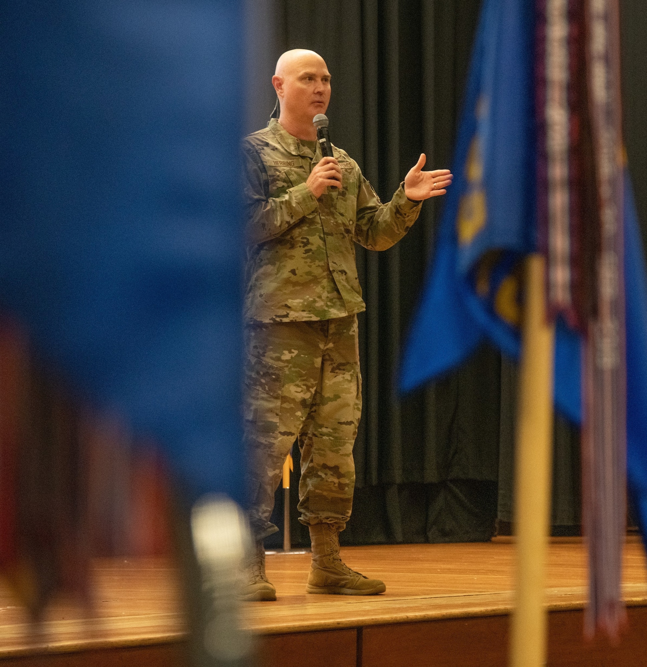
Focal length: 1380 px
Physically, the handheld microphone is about 0.26 metres in length.
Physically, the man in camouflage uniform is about 1.77 metres in length.
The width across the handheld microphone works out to 0.04 metres.
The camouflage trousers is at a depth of 4.52 metres.
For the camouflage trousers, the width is 0.37 metres.
